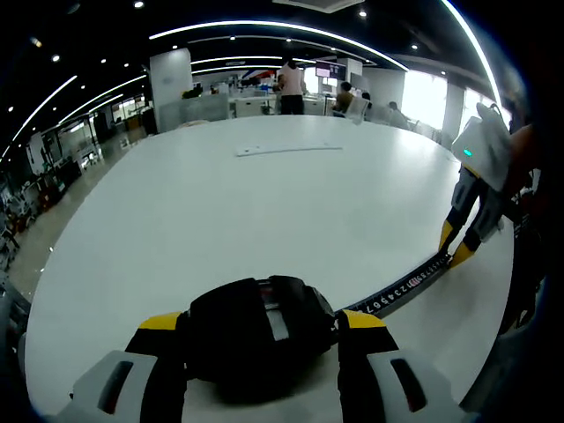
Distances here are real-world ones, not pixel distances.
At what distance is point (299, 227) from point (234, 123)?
739 mm

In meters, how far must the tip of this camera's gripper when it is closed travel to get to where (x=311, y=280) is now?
0.069

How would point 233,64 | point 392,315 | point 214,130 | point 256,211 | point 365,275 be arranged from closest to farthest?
point 392,315
point 365,275
point 256,211
point 214,130
point 233,64

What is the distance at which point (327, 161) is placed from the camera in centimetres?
39.7

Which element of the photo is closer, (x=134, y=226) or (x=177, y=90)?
(x=134, y=226)

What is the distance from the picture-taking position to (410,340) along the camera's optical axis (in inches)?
4.37

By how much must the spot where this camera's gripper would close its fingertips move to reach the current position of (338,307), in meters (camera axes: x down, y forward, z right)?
(0.018, 0.035, 0.059)

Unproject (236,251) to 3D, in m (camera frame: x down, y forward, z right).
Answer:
(0.032, 0.203, -0.037)

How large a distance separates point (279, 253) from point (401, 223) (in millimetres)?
197

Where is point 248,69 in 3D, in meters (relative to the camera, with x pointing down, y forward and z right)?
(-4.806, 4.348, -0.685)

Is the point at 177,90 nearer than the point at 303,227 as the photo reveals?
No

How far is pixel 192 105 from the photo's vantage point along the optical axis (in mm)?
873

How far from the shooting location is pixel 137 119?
12.536ft

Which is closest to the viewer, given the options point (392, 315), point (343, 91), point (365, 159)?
point (392, 315)

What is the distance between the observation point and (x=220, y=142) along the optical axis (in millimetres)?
530

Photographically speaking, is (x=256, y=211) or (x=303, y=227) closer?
(x=303, y=227)

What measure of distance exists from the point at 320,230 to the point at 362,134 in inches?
27.86

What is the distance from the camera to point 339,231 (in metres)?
0.226

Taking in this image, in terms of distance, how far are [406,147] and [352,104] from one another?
2233 mm

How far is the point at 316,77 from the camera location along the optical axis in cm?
271.2

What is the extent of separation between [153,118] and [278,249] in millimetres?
5926

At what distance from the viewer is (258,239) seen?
217 millimetres

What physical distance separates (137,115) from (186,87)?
168.5 centimetres

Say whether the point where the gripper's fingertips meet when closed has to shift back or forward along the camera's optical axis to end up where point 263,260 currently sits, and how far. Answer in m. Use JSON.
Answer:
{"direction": "forward", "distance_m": 0.079}

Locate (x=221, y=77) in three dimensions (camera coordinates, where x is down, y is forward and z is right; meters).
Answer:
(-4.530, 4.356, -1.502)

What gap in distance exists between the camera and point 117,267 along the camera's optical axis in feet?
0.578

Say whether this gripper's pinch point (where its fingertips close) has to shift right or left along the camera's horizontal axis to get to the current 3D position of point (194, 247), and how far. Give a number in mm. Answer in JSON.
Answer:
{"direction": "left", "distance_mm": 93}
